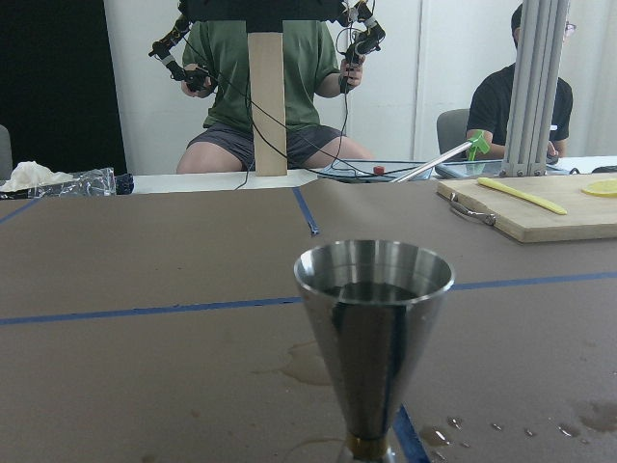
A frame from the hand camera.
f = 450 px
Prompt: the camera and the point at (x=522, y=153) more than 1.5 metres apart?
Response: No

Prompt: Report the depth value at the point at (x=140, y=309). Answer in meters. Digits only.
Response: 0.357

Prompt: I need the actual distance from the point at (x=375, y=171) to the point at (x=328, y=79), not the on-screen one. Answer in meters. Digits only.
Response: 0.706

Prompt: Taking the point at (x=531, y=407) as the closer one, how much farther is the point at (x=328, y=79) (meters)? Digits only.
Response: 1.480

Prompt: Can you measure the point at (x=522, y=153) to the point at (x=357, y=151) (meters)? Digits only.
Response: 0.860

